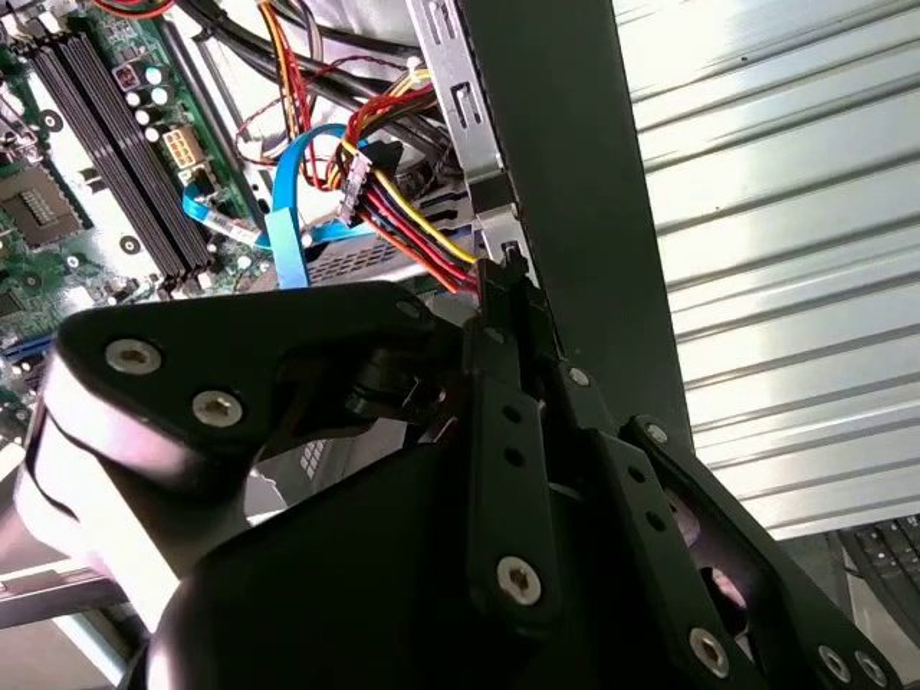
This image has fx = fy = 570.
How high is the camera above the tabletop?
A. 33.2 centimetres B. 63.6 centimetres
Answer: A
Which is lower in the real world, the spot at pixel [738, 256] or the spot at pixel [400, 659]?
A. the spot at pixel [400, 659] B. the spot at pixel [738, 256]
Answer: B
